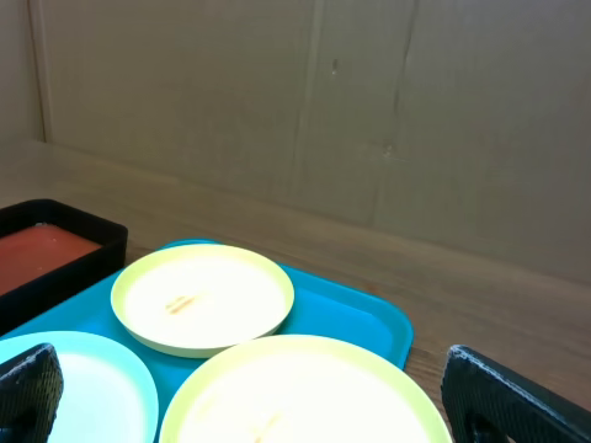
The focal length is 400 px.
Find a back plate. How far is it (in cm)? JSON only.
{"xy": [202, 295], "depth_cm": 42.4}
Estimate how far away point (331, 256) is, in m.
0.538
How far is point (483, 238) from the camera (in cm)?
54.4
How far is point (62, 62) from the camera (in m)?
0.878
